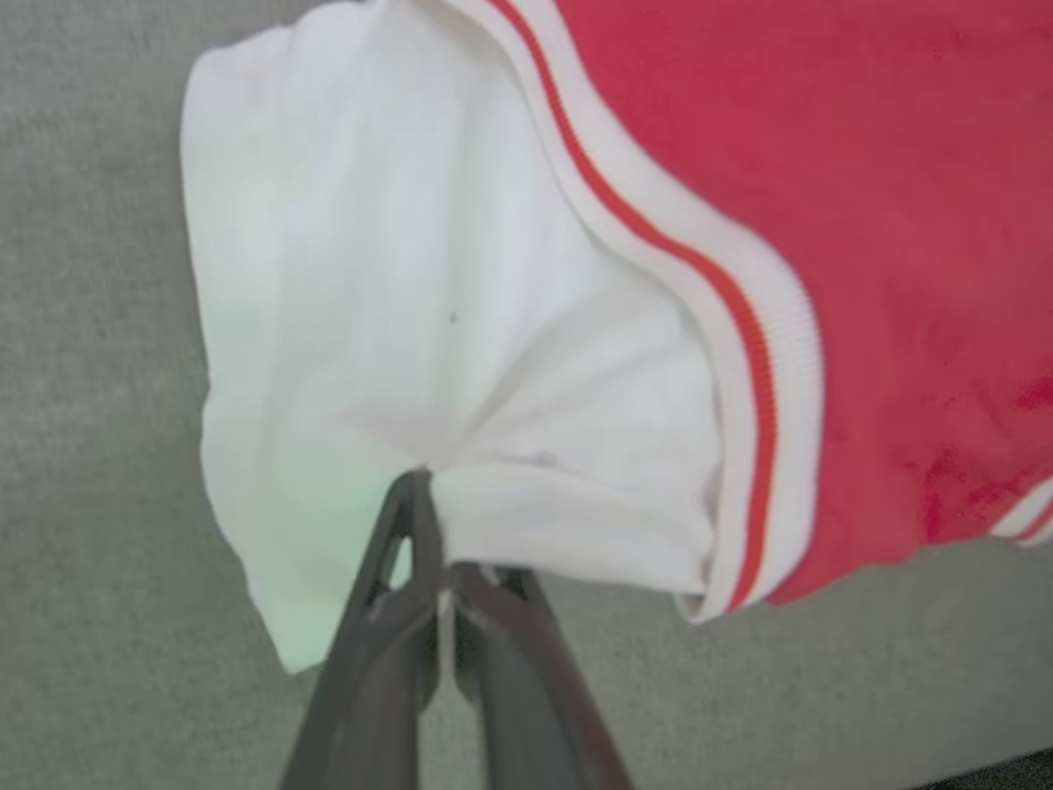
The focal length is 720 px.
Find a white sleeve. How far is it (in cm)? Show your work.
Pixel: (420, 359)
Opposite edges: (206, 349), (626, 265)
Size in pixels = sqrt((626 - 206)**2 + (349 - 265)**2) = 428 px
Physical size ~ 9.8 cm
Depth = focal length * physical size / size in pixels = 720 * 9.8 / 428 = 16.5 cm
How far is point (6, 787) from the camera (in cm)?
16.5
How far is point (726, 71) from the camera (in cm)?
18.2
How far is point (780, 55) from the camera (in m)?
0.184
